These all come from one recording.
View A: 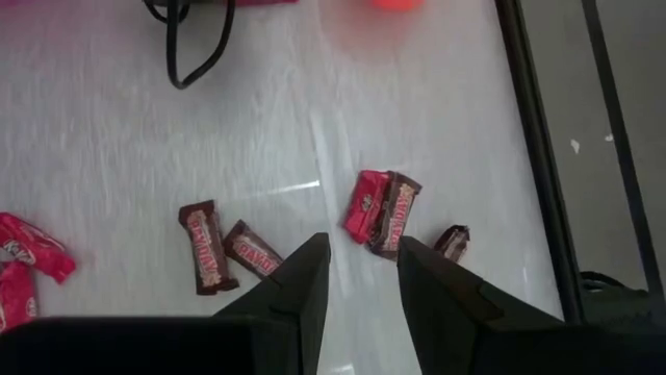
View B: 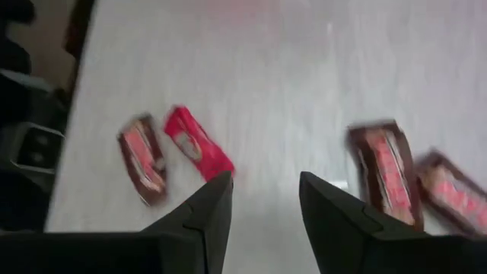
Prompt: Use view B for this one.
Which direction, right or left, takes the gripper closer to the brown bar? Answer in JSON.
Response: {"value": "right"}

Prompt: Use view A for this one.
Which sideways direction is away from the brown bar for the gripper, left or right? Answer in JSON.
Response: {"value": "right"}

